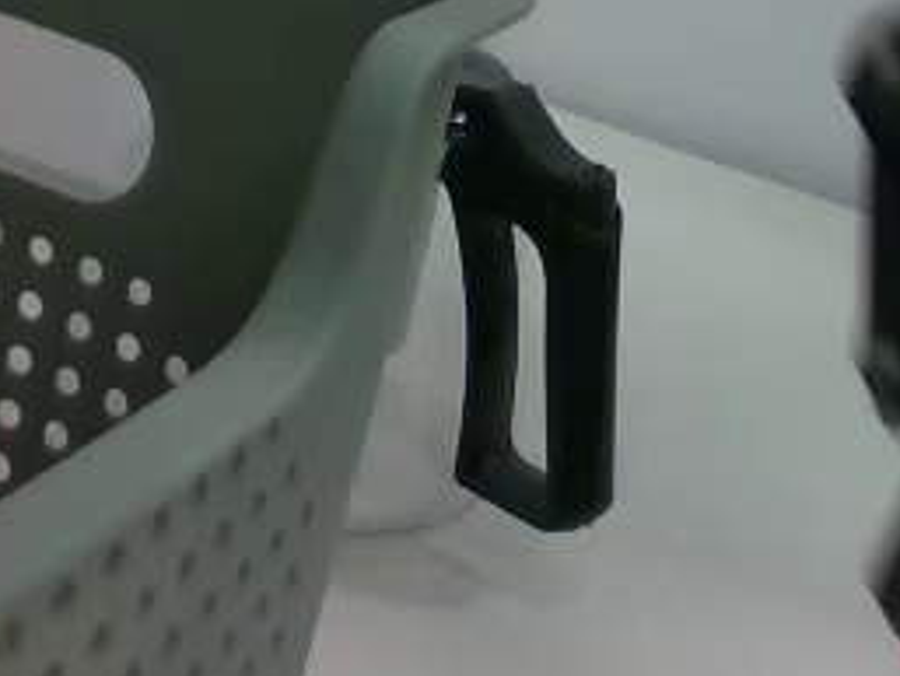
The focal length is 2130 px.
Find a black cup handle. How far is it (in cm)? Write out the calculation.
Pixel: (520, 173)
Edges: (527, 86), (547, 531)
Span in pixels = √((547 − 527)² + (531 − 86)²) = 445 px
True span ≈ 10.8 cm
Depth = focal length × true span ÷ span in pixels = 2130 × 10.8 ÷ 445 = 51.7 cm
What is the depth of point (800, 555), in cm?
58.8
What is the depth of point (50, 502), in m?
0.206
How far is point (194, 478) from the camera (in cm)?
22.2
